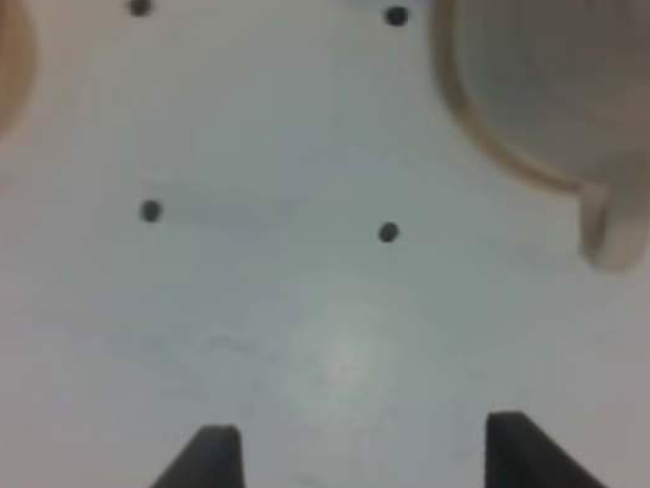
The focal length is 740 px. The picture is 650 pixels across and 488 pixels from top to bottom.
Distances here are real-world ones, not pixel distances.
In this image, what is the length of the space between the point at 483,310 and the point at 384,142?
0.069 meters

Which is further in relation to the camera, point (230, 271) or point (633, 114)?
point (230, 271)

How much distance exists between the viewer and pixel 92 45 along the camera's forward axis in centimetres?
27.7

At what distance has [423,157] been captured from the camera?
258 mm

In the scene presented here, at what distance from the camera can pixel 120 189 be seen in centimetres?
28.4

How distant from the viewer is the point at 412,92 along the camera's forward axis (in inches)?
10.04

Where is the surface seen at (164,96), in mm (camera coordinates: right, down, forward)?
(-58, -53, 274)

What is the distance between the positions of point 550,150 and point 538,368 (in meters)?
0.096

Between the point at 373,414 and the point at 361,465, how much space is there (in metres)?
0.022

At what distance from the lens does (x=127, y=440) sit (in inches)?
12.03

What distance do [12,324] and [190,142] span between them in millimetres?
112

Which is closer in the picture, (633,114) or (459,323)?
(633,114)

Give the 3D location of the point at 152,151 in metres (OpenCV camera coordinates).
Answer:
(-0.064, -0.034, 0.279)

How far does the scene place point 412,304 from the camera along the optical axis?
26.9 cm

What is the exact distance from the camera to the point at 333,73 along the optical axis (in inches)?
10.25

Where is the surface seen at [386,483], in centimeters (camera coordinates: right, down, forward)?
(2.4, 9.3, 28.7)

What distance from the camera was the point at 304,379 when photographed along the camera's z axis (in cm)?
28.3

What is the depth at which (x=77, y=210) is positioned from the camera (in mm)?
291

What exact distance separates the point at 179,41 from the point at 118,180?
57 mm

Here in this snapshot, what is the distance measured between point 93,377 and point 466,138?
17.6cm

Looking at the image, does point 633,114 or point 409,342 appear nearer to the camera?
point 633,114
